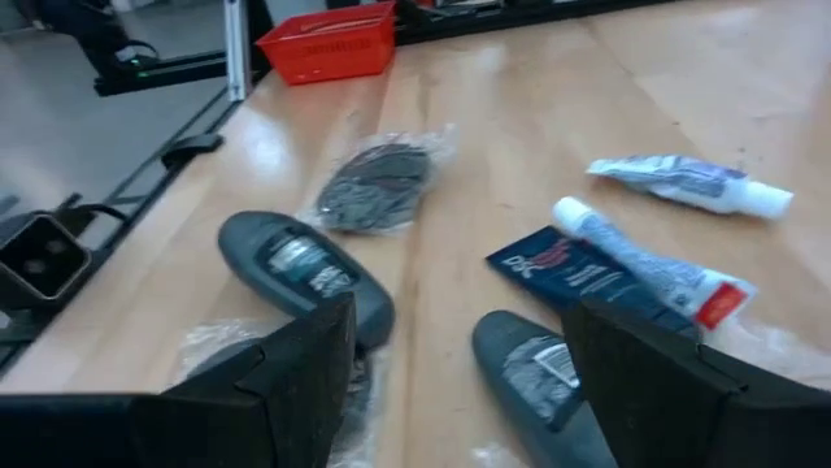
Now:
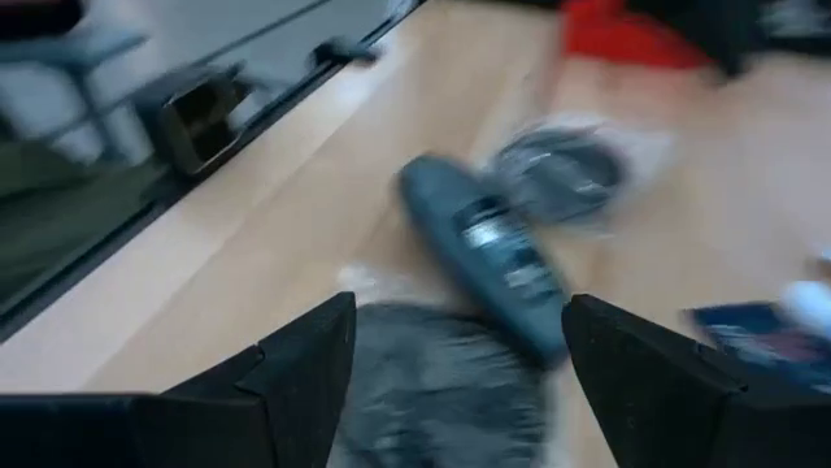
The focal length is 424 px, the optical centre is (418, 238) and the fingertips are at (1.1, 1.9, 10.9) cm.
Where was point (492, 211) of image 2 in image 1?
[294, 235]
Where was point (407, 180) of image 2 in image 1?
[220, 238]
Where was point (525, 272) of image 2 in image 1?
[327, 273]
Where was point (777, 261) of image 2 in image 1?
[556, 191]
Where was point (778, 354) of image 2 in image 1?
[539, 266]
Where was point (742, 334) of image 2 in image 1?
[522, 260]
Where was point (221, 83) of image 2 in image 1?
[57, 215]
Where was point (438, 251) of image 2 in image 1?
[258, 287]
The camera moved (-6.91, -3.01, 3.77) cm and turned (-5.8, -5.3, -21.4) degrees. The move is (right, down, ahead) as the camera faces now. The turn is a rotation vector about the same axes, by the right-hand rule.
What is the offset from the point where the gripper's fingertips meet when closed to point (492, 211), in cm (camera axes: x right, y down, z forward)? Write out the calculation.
Match in image 1: (294, 235)
Lens distortion: small
With the camera's turn undone = (294, 235) rotated by (5.8, 5.3, 21.4) degrees = (351, 156)
Parallax in x = 351 - 492 = -141 px
Pixels from centre = 351 - 418 = -67 px
Depth = (focal length · move right - pixels from centre · move ahead) / parallax = (424 · (-6.91) - (-67) · 3.77) / (-141) = (-2929.84 - (-252.59)) / (-141) = -2677.25 / (-141) = 19.0 cm
Right of the camera = (x - centre x) · depth / focal length = (492 - 418) · 19.0 / 424 = 3.3 cm
Down from the camera = (y - centre y) · depth / focal length = (211 - 238) · 19.0 / 424 = -1.2 cm
From the fingertips = (right, down, depth) - fingertips = (3.3, -1.2, 19.0) - (1.1, 1.9, 10.9) = (2.2, -3.1, 8.1) cm
Between the fingers? no
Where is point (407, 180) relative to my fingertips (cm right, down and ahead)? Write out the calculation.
Match in image 1: (220, 238)
Lens distortion: small
With the camera's turn undone = (220, 238) rotated by (5.8, 5.3, 21.4) degrees = (284, 133)
Parallax in x = 284 - 407 = -123 px
Pixels from centre = 284 - 418 = -134 px
Depth = (focal length · move right - pixels from centre · move ahead) / parallax = (424 · (-6.91) - (-134) · 3.77) / (-123) = (-2929.84 - (-505.18)) / (-123) = -2424.66 / (-123) = 19.7 cm
Right of the camera = (x - centre x) · depth / focal length = (407 - 418) · 19.7 / 424 = -0.5 cm
Down from the camera = (y - centre y) · depth / focal length = (180 - 238) · 19.7 / 424 = -2.7 cm
From the fingertips = (right, down, depth) - fingertips = (-0.5, -2.7, 19.7) - (1.1, 1.9, 10.9) = (-1.6, -4.6, 8.8) cm
Between the fingers? no
